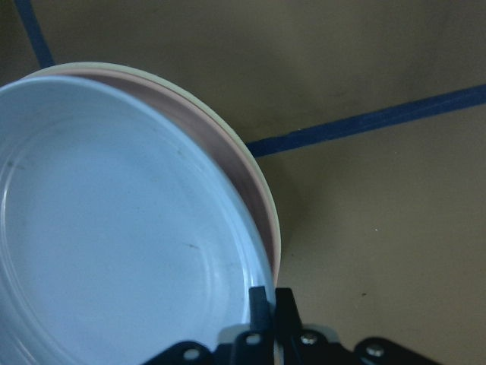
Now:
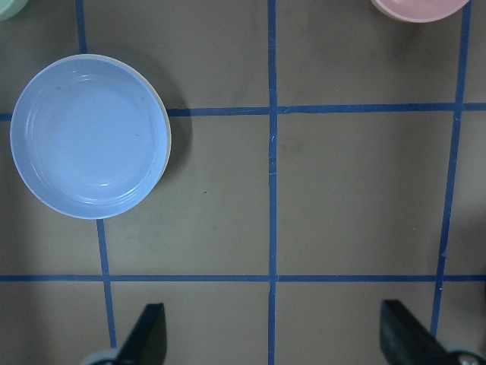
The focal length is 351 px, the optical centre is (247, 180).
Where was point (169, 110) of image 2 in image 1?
[255, 144]
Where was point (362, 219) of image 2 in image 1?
out of view
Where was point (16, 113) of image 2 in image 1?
out of view
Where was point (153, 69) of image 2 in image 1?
[197, 61]
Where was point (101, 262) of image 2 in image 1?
out of view
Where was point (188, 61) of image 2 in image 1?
[276, 19]
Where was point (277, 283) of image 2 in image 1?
out of view
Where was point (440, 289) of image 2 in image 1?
out of view
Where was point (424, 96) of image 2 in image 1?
out of view
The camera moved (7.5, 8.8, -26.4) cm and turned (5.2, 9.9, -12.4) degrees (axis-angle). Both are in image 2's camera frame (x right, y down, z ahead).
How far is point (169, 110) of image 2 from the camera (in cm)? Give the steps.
Same point in image 1: (255, 144)
Lens distortion: small
Corrected for the turn = (255, 144) rotated by (-5.2, -9.9, 12.4) degrees = (199, 172)
Disparity in y = 172 - 110 = 62 px
Pixels from centre = 172 - 180 = -8 px
Depth = (focal length × move down - pixels from centre × move ahead) / disparity = (351 × 8.8 - (-8) × (-26.4)) / 62 = (3088.8 - 211.2) / 62 = 2877.6 / 62 = 46.4 cm
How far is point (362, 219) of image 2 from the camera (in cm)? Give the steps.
Same point in image 1: out of view, so can't triangulate
Depth ≈ 48.7 cm
